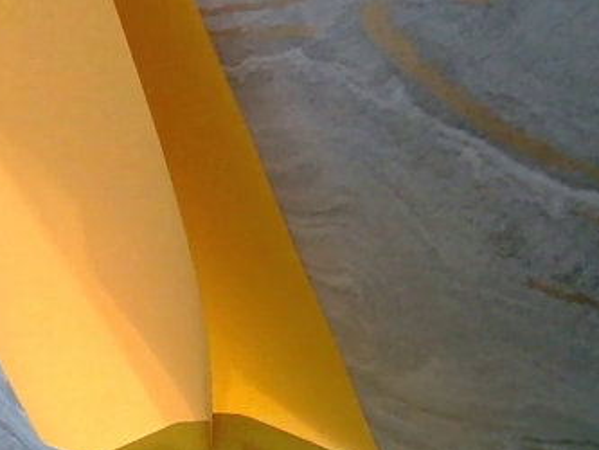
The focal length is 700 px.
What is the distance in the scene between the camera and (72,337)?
0.132m

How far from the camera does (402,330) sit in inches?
3.23

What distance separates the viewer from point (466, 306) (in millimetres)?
75

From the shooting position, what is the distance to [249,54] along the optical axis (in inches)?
2.97

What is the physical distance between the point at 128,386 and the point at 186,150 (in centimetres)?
5.8

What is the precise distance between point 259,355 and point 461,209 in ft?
0.131

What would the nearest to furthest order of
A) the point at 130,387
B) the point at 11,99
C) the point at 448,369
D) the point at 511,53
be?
the point at 511,53 < the point at 448,369 < the point at 11,99 < the point at 130,387

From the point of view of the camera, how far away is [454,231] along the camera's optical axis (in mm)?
71

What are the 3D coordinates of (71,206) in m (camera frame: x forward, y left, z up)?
(0.109, 0.037, 0.003)

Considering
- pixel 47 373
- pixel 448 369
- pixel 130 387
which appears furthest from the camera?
pixel 47 373

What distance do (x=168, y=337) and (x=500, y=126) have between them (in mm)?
65

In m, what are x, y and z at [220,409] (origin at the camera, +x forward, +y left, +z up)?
(0.109, 0.012, -0.028)

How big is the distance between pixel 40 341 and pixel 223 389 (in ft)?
0.189

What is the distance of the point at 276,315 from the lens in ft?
0.303

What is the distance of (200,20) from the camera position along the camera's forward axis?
7.7cm

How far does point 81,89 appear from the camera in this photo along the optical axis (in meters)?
0.093

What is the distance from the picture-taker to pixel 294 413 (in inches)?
3.87

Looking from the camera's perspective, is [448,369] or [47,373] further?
[47,373]

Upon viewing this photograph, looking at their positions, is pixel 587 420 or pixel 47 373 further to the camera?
pixel 47 373

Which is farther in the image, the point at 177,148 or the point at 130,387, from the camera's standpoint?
the point at 130,387

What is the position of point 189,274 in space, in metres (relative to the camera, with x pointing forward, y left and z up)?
(0.098, 0.015, -0.007)

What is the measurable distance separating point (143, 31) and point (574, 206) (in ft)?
0.164
